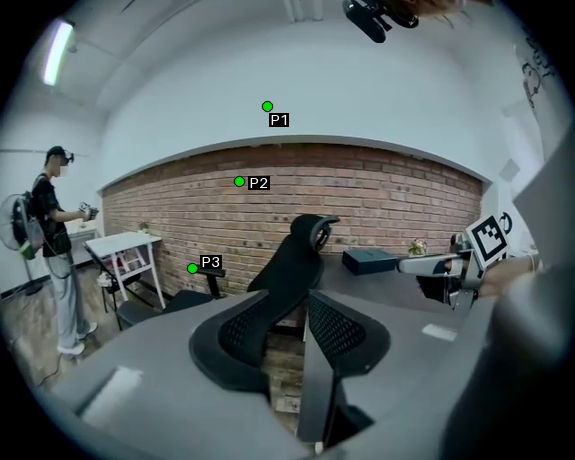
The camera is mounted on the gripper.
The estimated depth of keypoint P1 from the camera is 0.611 m.
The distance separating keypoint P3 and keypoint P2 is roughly 0.639 m.
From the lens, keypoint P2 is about 0.826 m away.
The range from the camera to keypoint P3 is 0.722 m.
